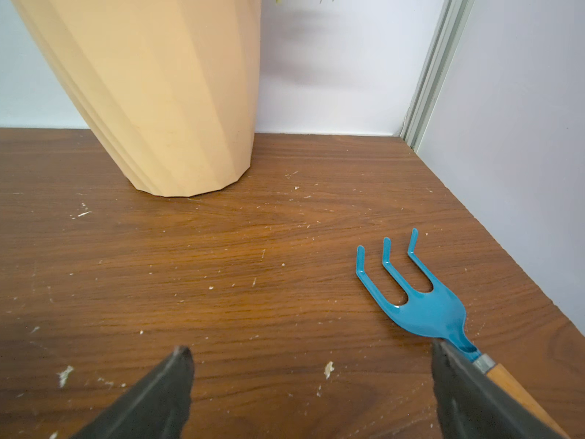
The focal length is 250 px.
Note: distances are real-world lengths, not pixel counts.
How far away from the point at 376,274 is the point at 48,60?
0.312 meters

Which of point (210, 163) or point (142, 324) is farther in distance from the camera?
point (210, 163)

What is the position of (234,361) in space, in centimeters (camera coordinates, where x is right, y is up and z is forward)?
(-4.0, -9.2, 17.2)

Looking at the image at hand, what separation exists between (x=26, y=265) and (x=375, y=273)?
12.26 inches

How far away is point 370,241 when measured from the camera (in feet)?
0.885

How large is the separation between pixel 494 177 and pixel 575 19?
0.171 metres

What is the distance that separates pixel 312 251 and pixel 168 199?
18.1 centimetres

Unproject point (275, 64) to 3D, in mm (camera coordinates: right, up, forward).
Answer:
(-27, 239, 410)

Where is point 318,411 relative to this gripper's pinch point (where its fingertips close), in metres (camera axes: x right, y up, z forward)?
(0.014, -0.061, 0.059)

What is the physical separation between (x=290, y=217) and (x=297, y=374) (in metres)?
0.156

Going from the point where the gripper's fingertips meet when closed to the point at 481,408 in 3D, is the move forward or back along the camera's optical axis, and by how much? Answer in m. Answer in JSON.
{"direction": "back", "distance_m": 0.032}

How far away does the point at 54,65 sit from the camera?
0.620 ft

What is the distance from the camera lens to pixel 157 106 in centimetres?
20.9

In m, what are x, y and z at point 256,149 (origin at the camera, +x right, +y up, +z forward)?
(-0.058, 0.107, 0.407)

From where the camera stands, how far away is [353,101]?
0.469 meters

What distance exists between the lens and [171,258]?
0.234 meters

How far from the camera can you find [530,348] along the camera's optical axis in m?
0.194

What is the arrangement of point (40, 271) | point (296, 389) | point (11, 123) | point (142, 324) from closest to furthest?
point (296, 389) → point (142, 324) → point (40, 271) → point (11, 123)

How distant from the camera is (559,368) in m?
0.184

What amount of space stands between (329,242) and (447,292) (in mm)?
116

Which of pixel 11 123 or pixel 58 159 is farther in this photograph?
pixel 11 123

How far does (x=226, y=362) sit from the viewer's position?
172 mm

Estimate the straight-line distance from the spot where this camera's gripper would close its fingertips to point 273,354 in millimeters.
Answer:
93

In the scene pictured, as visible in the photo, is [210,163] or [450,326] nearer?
[450,326]

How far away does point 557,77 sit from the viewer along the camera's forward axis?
270 millimetres

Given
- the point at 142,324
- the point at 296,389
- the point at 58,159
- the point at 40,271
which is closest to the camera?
the point at 296,389

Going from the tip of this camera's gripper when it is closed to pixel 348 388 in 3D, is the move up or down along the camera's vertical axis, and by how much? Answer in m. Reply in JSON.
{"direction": "down", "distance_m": 0.055}
